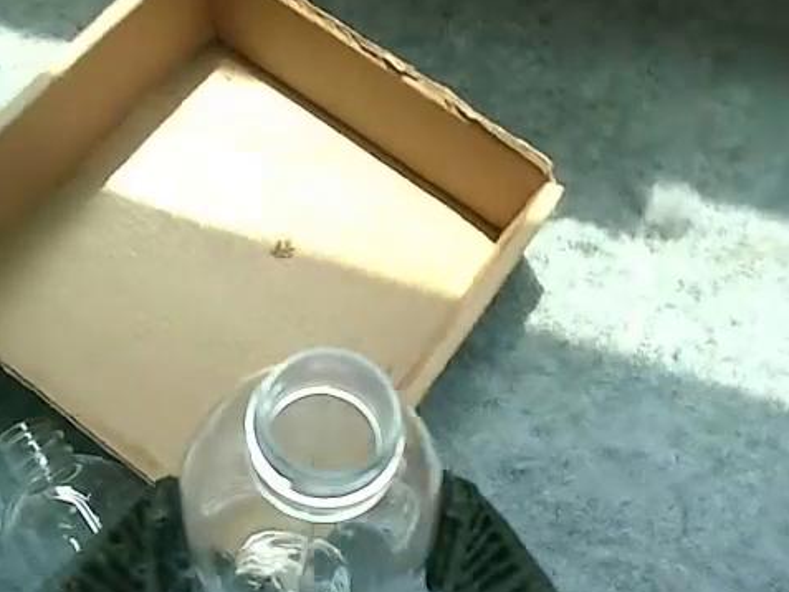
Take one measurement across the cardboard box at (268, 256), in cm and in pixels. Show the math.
True size ≈ 15.9 cm
Endpoints: (40, 78), (429, 383)
Apparent size = √((429 - 40)² + (383 - 78)²) = 494 px
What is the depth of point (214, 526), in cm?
12.0
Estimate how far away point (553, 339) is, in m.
0.269
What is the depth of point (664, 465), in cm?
25.8
